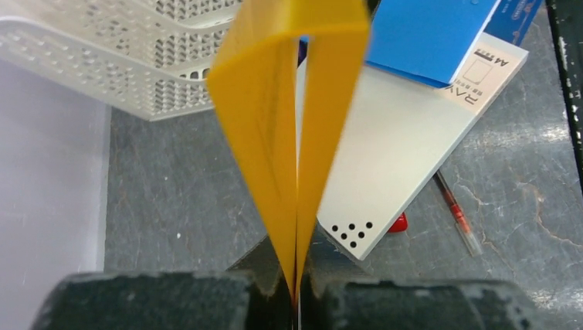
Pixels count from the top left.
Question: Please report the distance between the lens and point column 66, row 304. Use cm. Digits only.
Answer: 3.3

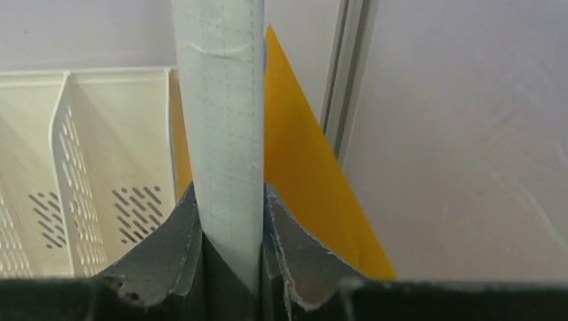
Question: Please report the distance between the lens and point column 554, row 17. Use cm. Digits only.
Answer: 30.8

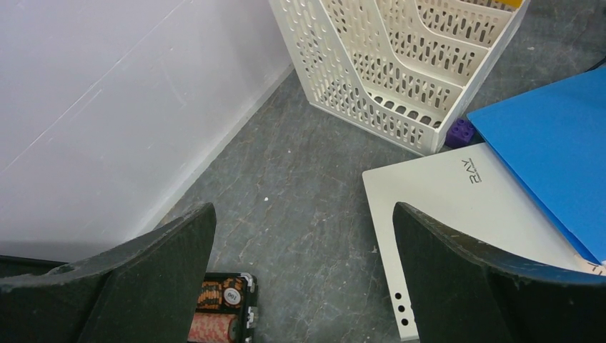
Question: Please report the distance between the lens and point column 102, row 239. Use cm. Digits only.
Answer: 54.3

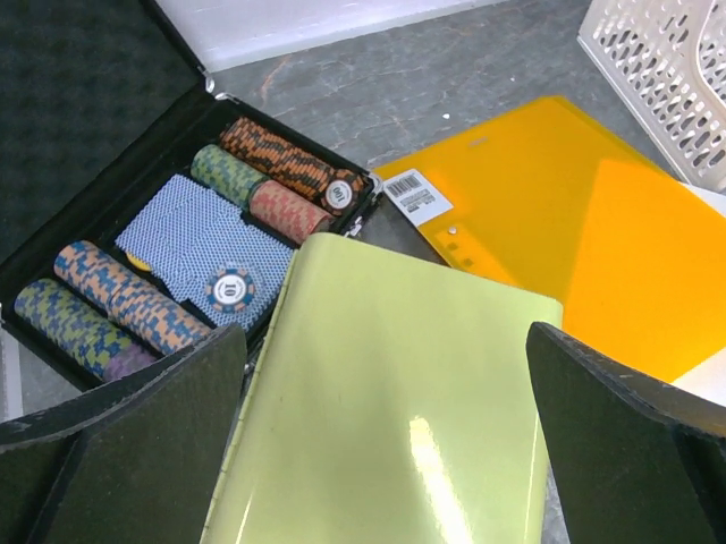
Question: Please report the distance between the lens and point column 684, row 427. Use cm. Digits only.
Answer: 7.0

